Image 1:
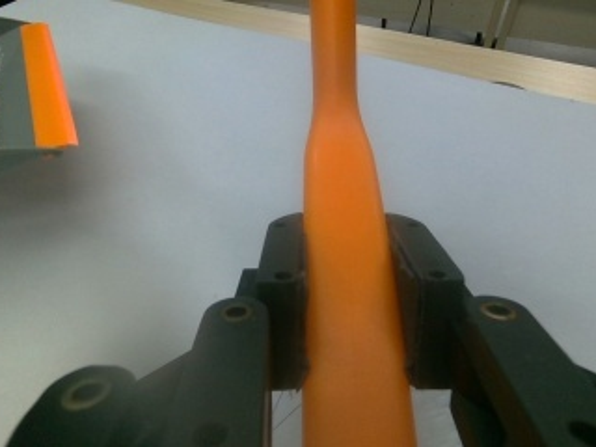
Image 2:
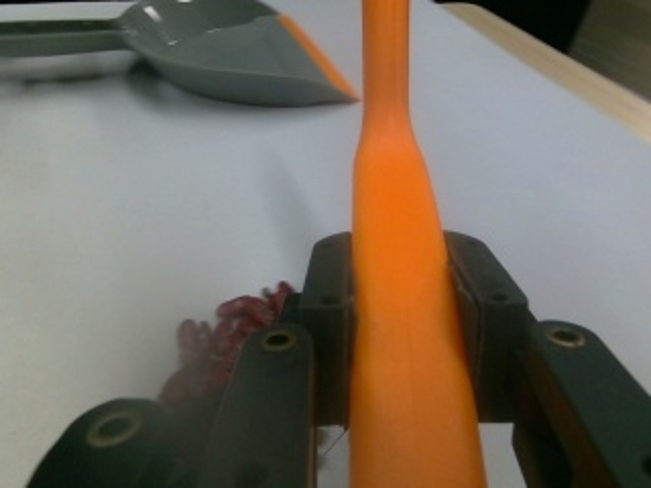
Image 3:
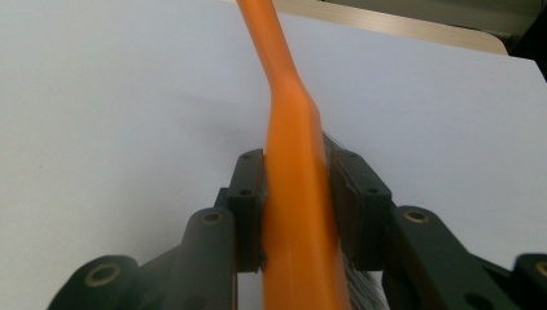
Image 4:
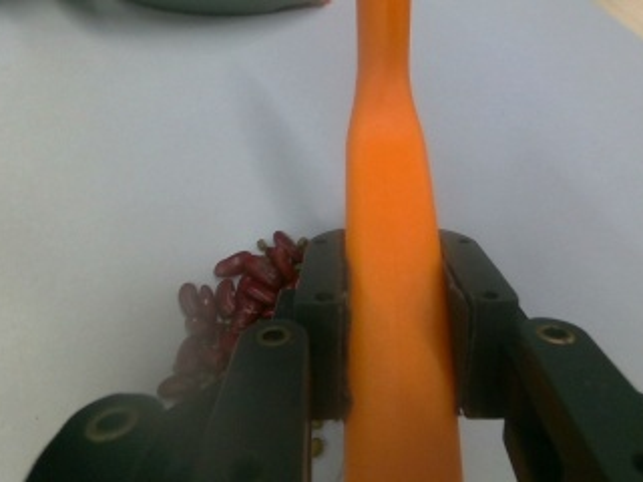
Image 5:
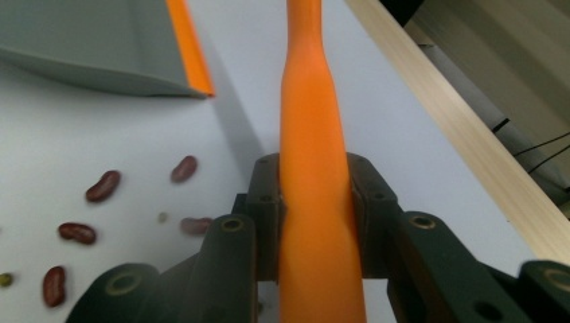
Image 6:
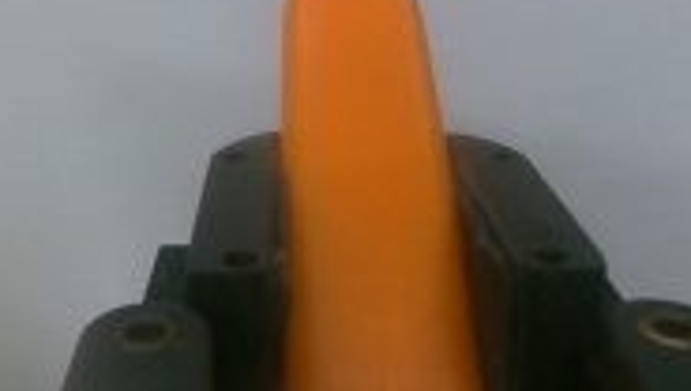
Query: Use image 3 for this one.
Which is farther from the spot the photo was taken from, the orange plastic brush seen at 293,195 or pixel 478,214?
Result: pixel 478,214
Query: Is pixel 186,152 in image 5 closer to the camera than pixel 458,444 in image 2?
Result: no
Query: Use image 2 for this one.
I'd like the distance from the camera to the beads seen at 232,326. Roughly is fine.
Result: around 0.18 m
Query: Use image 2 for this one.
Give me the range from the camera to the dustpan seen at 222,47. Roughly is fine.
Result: around 0.38 m
